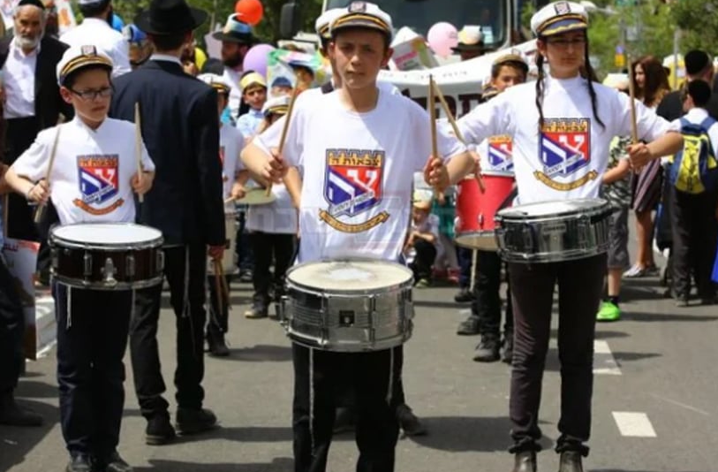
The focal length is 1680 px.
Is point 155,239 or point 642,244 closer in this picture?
point 155,239

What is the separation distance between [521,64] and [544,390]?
251 cm

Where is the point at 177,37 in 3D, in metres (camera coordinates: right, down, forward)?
(-0.95, -1.04, 8.81)

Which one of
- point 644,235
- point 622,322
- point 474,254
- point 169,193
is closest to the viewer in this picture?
point 169,193

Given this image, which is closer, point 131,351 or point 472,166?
point 472,166

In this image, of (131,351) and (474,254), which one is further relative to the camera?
(474,254)

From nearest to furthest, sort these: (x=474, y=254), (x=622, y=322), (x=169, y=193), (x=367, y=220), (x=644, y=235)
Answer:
(x=367, y=220) → (x=169, y=193) → (x=474, y=254) → (x=622, y=322) → (x=644, y=235)

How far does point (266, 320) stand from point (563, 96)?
600 cm

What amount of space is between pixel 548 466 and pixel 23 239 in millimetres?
3683

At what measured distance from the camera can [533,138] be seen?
302 inches

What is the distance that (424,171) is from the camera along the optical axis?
6.86 m

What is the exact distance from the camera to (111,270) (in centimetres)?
737

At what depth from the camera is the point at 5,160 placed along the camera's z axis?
473 inches

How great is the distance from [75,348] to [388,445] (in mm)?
1712

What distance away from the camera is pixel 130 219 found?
7949 mm

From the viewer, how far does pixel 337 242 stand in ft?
22.4

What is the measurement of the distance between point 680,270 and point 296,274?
8.56 m

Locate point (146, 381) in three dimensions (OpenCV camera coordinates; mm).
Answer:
(-1083, 739, 8571)

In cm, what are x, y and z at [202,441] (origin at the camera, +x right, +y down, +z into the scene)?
(-81, 106, 869)

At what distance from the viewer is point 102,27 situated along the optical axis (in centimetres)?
1267

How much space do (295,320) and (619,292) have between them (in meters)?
8.66

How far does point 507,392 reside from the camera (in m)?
10.1

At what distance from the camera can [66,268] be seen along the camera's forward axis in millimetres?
7399
